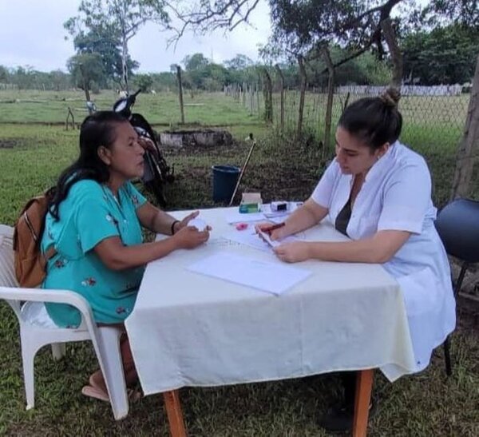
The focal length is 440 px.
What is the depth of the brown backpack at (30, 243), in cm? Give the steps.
Endpoints: (34, 197), (35, 287)
Physical span ≈ 32.0 cm
Apparent span = √((35 - 34)² + (287 - 197)²) = 90 px
Depth = focal length × physical span / apparent span = 440 × 32.0 / 90 = 156.4 cm
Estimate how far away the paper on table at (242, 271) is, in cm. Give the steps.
Endpoints: (188, 267), (309, 274)
Physical span ≈ 34.6 cm
Apparent span = √((309 - 188)² + (274 - 267)²) = 121 px
Depth = focal length × physical span / apparent span = 440 × 34.6 / 121 = 125.8 cm
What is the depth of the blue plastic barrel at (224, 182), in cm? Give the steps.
Endpoints: (226, 165), (226, 204)
Physical span ≈ 38.2 cm
Apparent span = 204 - 165 = 39 px
Depth = focal length × physical span / apparent span = 440 × 38.2 / 39 = 431.0 cm
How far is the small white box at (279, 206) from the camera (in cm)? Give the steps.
Endpoints: (270, 206), (287, 206)
Physical span ≈ 7.5 cm
Apparent span = 287 - 270 = 17 px
Depth = focal length × physical span / apparent span = 440 × 7.5 / 17 = 194.1 cm
